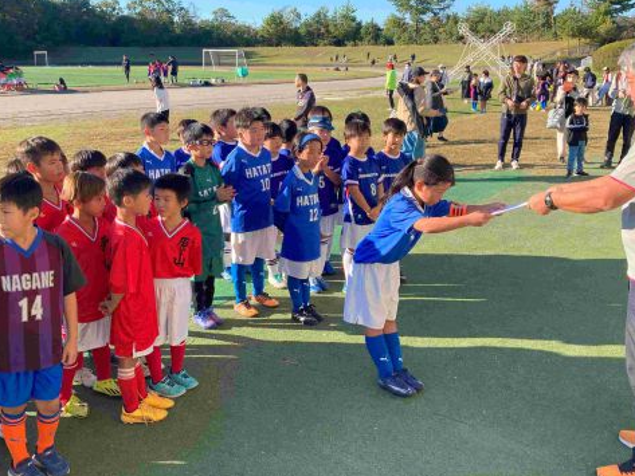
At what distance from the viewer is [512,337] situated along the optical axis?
481cm

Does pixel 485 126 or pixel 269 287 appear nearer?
pixel 269 287

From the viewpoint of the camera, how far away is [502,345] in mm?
4665

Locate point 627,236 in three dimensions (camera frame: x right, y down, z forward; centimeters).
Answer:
(162, -1, 301)

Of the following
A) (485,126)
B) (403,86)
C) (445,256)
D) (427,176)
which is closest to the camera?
(427,176)

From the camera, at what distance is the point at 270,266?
6126mm

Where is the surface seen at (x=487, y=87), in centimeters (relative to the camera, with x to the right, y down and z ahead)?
(675, -596, 2260)

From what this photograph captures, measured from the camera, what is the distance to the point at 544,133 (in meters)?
16.6

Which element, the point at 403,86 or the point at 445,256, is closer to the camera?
the point at 445,256

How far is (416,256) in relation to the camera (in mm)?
6885

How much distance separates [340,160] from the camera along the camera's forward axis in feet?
20.8

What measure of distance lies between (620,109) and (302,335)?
9172 mm

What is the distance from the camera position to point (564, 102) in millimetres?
10952

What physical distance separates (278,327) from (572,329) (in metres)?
2.53

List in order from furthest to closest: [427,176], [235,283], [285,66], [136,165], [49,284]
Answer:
[285,66]
[235,283]
[136,165]
[427,176]
[49,284]

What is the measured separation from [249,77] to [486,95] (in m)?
29.0

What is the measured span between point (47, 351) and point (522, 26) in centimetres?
8235

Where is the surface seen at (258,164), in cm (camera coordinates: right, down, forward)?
(-55, -68, 526)

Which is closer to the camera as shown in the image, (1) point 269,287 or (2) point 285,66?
(1) point 269,287

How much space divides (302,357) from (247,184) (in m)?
1.68

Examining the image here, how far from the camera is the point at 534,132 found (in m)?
16.9

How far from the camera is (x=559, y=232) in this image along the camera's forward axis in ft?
25.0

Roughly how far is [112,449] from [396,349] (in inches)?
77.4
